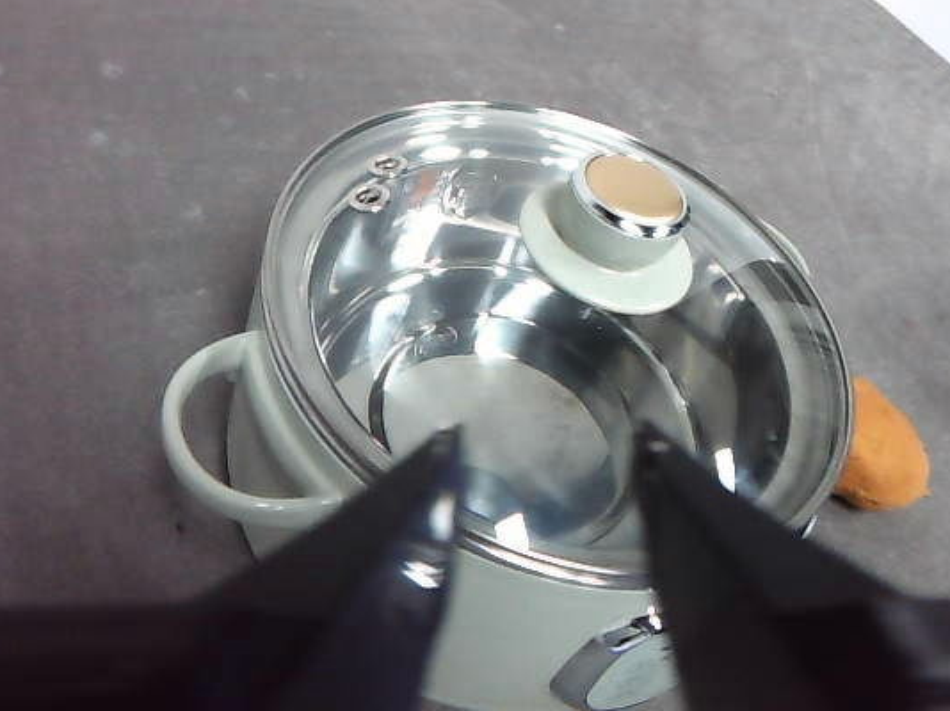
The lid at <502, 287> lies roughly 29 centimetres from the fingertips.
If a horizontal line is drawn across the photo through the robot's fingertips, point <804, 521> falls below it.
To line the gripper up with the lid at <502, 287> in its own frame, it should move 2 centimetres left and 8 centimetres down.
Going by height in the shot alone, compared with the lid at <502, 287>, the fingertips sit lower.
